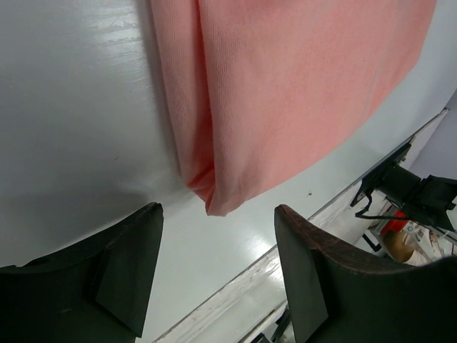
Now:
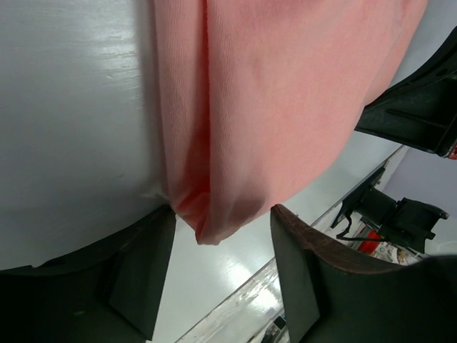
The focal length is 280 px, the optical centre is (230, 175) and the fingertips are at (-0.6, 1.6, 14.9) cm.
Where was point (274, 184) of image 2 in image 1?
[278, 161]
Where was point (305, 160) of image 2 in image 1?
[308, 136]
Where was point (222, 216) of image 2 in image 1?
[227, 192]
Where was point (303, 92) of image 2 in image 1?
[305, 73]
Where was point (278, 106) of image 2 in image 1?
[278, 89]
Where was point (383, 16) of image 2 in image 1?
out of view
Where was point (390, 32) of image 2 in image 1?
[398, 2]
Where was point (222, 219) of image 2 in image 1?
[227, 194]
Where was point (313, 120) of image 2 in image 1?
[317, 99]
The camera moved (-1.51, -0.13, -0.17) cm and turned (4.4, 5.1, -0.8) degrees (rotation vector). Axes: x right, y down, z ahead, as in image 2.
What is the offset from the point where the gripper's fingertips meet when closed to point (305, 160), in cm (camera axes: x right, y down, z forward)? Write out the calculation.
In image 1: (308, 136)
Lens distortion: small
Corrected for the turn = (308, 136) rotated by (-4.4, -5.1, 0.8) degrees = (282, 159)
Parallax in x = 282 - 305 = -23 px
Pixels from centre = 282 - 230 = 52 px
Depth = (focal length * move right - pixels from centre * move ahead) / parallax = (280 * (-1.51) - 52 * (-0.17)) / (-23) = (-422.8 - (-8.84)) / (-23) = -413.96 / (-23) = 18.0 cm
Right of the camera = (x - centre x) * depth / focal length = (305 - 230) * 18.0 / 280 = 4.8 cm
Down from the camera = (y - centre y) * depth / focal length = (160 - 175) * 18.0 / 280 = -1.0 cm
From the fingertips = (right, down, depth) - fingertips = (4.8, -1.0, 18.0) - (-0.6, 1.6, 14.9) = (5.4, -2.6, 3.1) cm
If I closed now, would that point be between the fingertips? no
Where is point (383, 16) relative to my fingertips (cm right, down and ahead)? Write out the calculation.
In image 1: out of view, so can't triangulate
Depth ≈ 15.4 cm
Right of the camera = (x - centre x) * depth / focal length = (383 - 230) * 15.4 / 280 = 8.4 cm
Down from the camera = (y - centre y) * depth / focal length = (16 - 175) * 15.4 / 280 = -8.7 cm
From the fingertips = (right, down, depth) - fingertips = (8.4, -8.7, 15.4) - (-0.6, 1.6, 14.9) = (9.0, -10.3, 0.5) cm
If I closed now, would that point be between the fingertips? no
